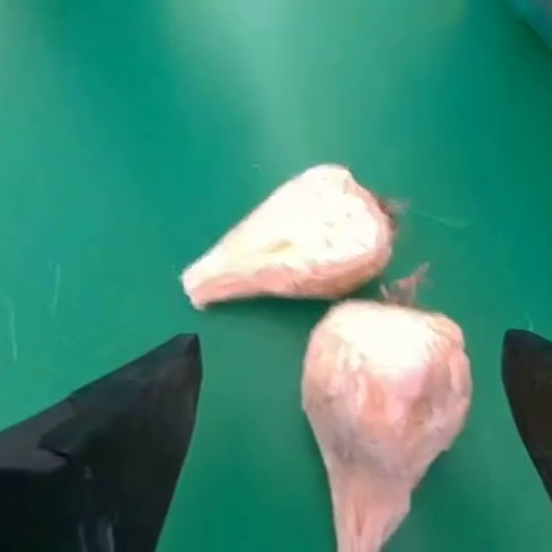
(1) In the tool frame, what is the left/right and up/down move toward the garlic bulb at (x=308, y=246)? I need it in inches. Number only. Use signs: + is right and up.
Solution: [-0.3, +0.4]
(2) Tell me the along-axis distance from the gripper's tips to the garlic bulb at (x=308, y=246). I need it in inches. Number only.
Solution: 1.8
